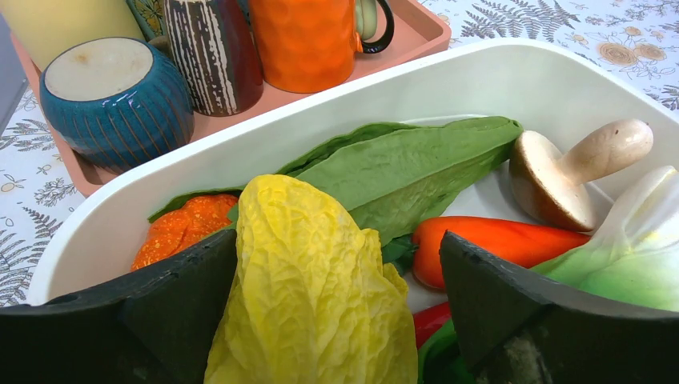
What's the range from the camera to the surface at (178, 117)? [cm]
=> 23.8 cm
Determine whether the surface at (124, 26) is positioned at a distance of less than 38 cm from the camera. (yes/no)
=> Yes
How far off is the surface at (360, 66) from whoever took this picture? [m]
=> 0.319 m
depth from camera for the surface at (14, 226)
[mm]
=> 241 mm
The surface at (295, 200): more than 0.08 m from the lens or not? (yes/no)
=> Yes
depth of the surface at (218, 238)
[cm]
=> 13.1 cm
